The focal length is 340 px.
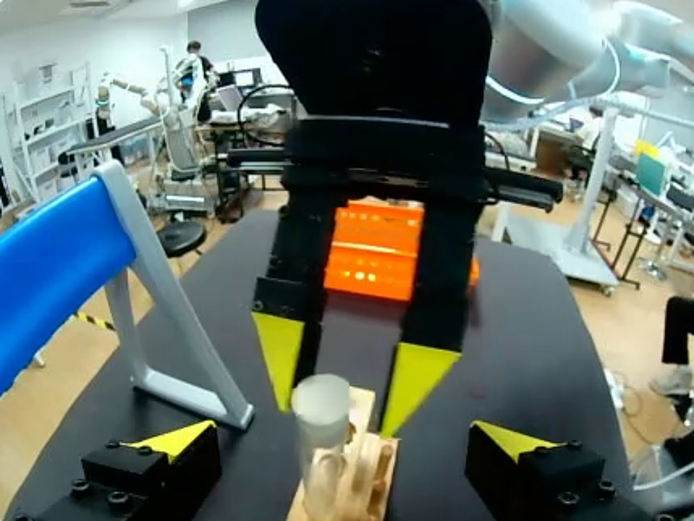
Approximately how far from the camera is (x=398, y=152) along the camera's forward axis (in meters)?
0.12

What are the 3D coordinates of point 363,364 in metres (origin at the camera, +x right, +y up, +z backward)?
(0.020, -0.125, -0.401)

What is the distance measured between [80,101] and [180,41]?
7.766 ft

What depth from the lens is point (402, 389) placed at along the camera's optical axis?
11.3 cm

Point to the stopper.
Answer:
(321, 403)

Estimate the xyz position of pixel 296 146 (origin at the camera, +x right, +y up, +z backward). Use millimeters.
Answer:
(-19, 44, -126)

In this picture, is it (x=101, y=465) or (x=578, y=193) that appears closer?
(x=101, y=465)

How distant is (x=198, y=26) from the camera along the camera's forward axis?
14.986 feet

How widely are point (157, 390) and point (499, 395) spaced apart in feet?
1.33

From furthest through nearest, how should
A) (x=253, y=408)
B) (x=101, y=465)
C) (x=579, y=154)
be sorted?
(x=579, y=154) > (x=253, y=408) > (x=101, y=465)

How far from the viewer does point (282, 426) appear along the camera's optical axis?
32.2cm

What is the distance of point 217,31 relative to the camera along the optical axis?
459.6 cm

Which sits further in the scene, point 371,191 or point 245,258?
point 245,258

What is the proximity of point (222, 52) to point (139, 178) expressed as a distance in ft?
9.67

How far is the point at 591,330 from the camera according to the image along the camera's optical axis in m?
1.56

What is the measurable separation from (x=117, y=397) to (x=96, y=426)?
0.162 feet

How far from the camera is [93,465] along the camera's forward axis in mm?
51

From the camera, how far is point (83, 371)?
1.21 m
